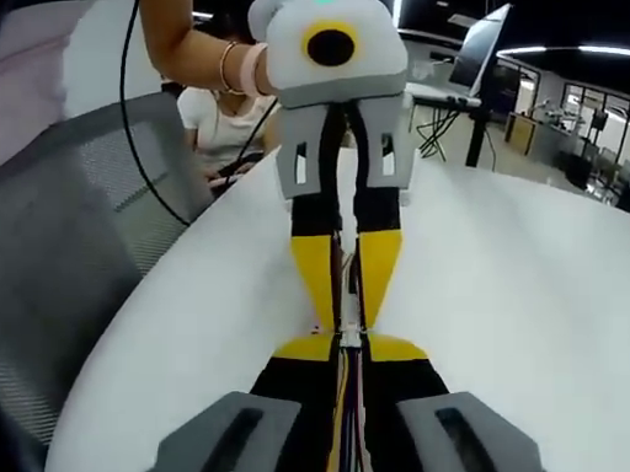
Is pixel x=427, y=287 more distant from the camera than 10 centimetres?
Yep
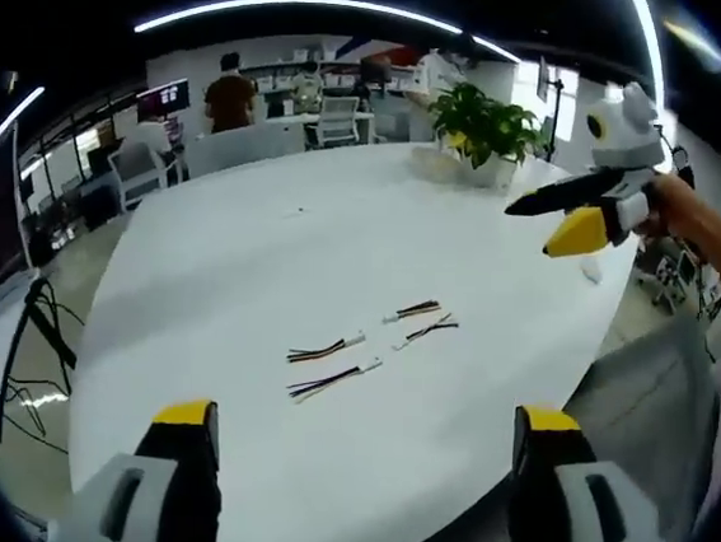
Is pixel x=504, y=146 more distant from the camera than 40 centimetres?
Yep
